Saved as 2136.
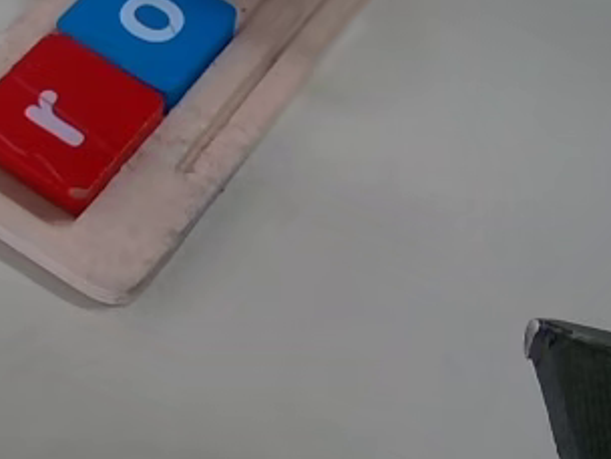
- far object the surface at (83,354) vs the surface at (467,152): the surface at (467,152)
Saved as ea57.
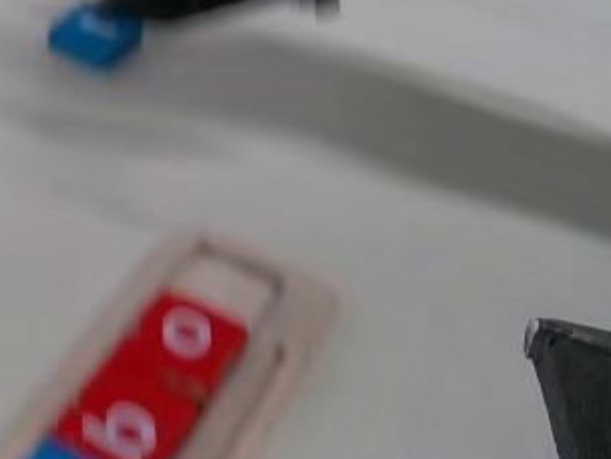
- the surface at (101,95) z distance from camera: 12.5 inches
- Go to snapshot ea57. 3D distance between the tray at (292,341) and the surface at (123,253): 2.5 inches
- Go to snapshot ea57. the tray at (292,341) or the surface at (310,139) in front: the tray at (292,341)
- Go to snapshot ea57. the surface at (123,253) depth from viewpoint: 10.2 inches
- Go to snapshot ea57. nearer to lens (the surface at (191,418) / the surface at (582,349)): the surface at (582,349)
